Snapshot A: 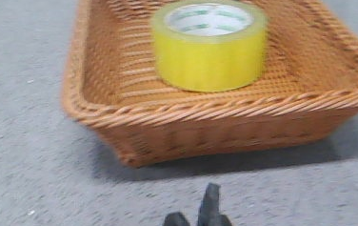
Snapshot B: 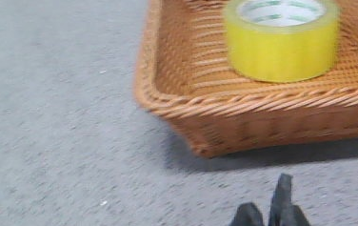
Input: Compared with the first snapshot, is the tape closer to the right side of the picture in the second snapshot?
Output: yes
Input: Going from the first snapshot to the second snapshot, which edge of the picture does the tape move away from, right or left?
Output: left
